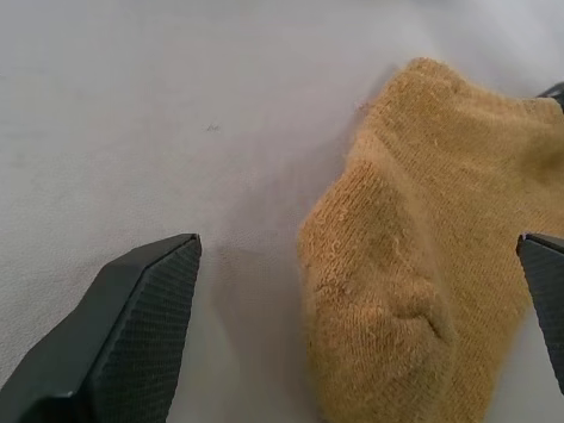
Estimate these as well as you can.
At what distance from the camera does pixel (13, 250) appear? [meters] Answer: 0.088m
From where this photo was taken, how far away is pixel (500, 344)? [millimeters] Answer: 123mm
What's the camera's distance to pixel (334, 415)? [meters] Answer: 0.093m
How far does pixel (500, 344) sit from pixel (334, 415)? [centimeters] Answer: 5.7cm
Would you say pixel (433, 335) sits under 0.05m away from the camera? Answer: no
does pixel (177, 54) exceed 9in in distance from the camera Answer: no
